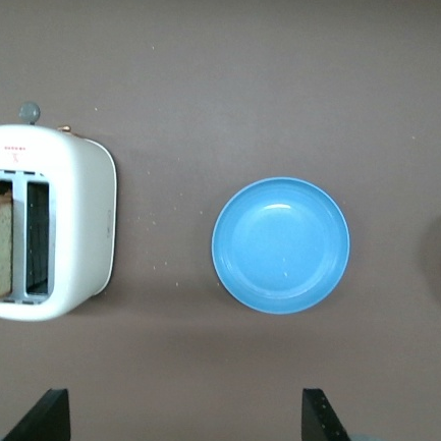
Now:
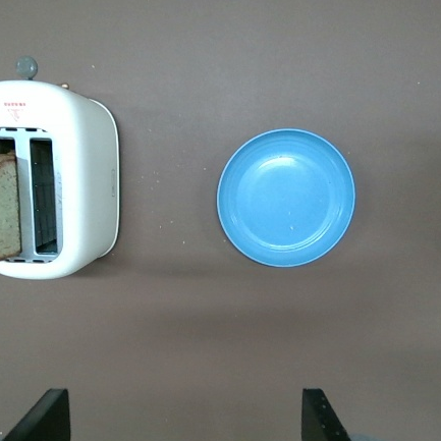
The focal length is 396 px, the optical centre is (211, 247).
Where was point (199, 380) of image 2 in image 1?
[186, 425]
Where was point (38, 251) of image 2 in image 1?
[28, 291]
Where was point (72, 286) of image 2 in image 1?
[62, 326]
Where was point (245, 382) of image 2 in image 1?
[234, 429]
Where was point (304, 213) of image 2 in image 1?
[298, 260]
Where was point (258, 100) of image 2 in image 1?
[256, 148]
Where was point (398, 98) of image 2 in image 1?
[393, 151]
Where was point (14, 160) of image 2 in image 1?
[10, 202]
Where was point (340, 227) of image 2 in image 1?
[334, 276]
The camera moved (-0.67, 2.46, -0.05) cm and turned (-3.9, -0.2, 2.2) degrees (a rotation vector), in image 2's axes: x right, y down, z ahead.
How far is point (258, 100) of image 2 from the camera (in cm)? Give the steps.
Match in image 1: (256, 148)
Lens distortion: small
Without the rotation = (256, 148) rotated by (3.9, 0.2, -2.2) degrees = (254, 117)
Disparity in y = 117 - 100 = 17 px
Pixels from centre = 117 - 247 = -130 px
Depth = (focal length * move down - pixels from centre * move ahead) / disparity = (396 * 2.46 - (-130) * (-0.05)) / 17 = (974.16 - 6.5) / 17 = 967.66 / 17 = 56.9 cm
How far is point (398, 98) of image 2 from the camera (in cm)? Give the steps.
Match in image 1: (393, 151)
Lens distortion: small
Without the rotation = (393, 151) rotated by (3.9, 0.2, -2.2) degrees = (394, 115)
Disparity in y = 115 - 98 = 17 px
Pixels from centre = 115 - 247 = -132 px
Depth = (focal length * move down - pixels from centre * move ahead) / disparity = (396 * 2.46 - (-132) * (-0.05)) / 17 = (974.16 - 6.6) / 17 = 967.56 / 17 = 56.9 cm
